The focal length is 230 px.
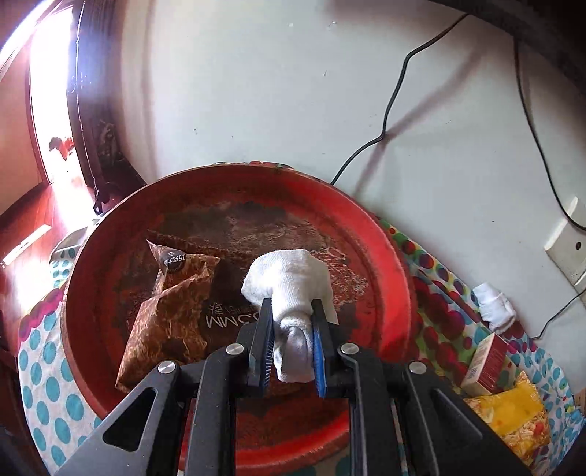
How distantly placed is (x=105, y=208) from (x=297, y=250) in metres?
1.537

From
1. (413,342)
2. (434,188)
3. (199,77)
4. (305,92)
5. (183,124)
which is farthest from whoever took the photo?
(183,124)

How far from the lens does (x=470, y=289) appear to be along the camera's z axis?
23.4 cm

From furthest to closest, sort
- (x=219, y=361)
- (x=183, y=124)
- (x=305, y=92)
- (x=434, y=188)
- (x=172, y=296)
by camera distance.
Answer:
(x=183, y=124)
(x=305, y=92)
(x=434, y=188)
(x=172, y=296)
(x=219, y=361)

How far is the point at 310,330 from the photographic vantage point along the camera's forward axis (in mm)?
97

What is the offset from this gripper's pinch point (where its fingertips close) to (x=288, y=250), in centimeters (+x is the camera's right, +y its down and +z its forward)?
(-0.3, -3.5, 0.4)

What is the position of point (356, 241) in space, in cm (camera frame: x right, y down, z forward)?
(7.6, -0.8, 25.9)

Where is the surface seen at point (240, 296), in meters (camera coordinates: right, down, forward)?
(-0.038, 0.035, 0.160)

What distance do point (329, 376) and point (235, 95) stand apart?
475mm

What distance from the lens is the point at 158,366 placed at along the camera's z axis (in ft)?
0.205

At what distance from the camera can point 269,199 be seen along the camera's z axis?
0.299 meters

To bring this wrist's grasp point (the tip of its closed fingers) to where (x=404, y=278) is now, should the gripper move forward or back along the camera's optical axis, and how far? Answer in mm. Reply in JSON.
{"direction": "forward", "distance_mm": 57}

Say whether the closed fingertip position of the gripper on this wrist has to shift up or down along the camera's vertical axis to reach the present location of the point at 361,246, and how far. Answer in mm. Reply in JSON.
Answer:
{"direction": "up", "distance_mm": 39}

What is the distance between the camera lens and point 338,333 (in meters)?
0.092

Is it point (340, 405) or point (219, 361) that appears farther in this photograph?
point (340, 405)

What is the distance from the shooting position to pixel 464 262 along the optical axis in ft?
0.782

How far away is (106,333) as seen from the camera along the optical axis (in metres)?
0.140

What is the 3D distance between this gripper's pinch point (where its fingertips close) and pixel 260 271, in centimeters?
3.0

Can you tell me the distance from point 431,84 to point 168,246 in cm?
30.8

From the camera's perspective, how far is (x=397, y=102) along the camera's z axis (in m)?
0.206

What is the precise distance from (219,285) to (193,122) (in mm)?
553

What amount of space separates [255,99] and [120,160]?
1.892m

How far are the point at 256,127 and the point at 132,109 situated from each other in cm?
111.4

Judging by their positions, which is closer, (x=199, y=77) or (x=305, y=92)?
(x=305, y=92)

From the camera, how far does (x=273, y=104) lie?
324 millimetres

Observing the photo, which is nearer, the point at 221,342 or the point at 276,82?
the point at 221,342

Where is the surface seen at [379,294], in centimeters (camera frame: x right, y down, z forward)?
(8.9, 4.6, 21.2)
